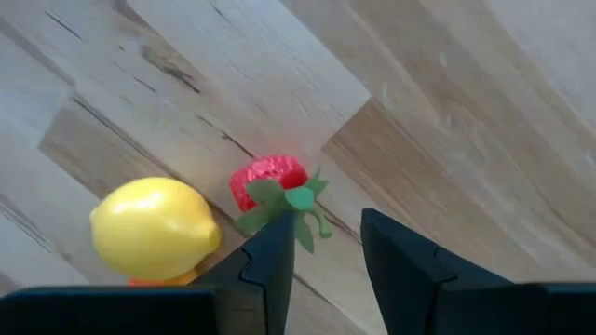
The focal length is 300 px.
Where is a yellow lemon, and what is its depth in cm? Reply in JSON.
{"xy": [154, 228], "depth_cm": 11.7}
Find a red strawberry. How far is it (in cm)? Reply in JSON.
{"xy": [270, 184], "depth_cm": 12.3}
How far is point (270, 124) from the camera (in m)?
0.13
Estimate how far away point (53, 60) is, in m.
0.14
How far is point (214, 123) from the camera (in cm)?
13.7
